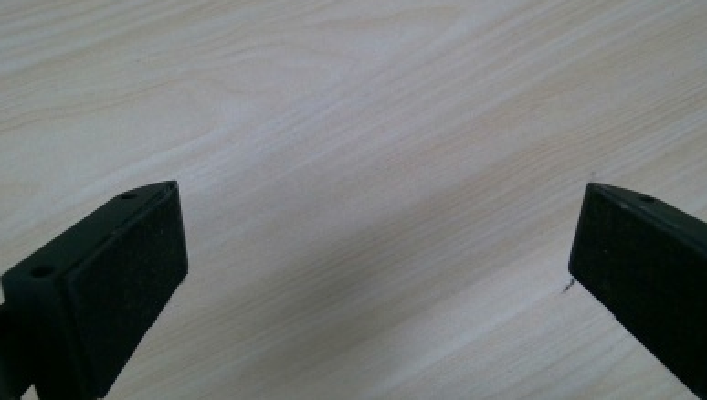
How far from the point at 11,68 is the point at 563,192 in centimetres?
24.4

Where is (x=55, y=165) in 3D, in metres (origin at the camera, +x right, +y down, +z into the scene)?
(-0.121, -0.014, 0.159)

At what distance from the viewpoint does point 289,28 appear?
0.18m

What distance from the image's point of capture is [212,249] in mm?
156

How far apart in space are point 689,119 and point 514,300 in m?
0.13

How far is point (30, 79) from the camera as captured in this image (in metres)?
0.17

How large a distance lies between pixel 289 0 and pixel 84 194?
4.83 inches

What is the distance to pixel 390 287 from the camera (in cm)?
15.8

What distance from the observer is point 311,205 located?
0.16m

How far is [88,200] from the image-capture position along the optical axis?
157mm

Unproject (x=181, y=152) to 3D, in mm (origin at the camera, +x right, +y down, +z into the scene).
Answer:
(-71, -20, 164)

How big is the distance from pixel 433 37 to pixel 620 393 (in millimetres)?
170

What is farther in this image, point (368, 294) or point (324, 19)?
point (324, 19)

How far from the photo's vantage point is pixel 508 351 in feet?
0.51

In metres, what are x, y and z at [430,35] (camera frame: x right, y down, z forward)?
(0.036, -0.078, 0.186)

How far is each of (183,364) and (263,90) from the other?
4.51 inches

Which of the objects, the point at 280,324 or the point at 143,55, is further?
the point at 143,55

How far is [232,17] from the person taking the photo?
180 mm

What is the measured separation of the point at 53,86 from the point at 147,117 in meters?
0.04

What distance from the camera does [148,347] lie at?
0.481 ft
